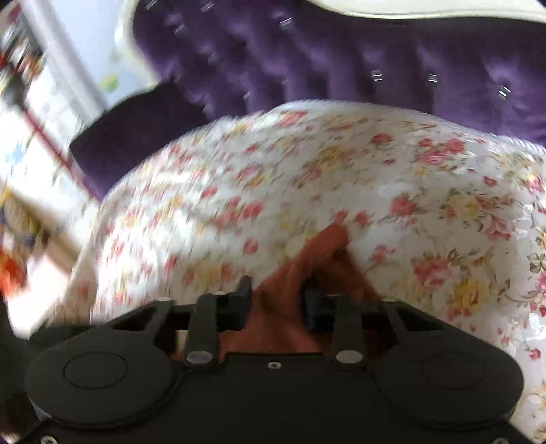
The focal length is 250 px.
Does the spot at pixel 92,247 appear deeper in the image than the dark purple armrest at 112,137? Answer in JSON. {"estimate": false}
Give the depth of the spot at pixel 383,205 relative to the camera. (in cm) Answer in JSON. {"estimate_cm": 20.4}
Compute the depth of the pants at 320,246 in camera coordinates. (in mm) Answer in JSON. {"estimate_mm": 157}
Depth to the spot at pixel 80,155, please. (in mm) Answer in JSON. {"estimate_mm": 485}
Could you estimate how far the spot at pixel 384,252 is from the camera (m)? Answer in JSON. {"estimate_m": 0.175}
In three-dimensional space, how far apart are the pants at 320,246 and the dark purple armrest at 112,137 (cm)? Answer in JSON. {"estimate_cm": 59.3}
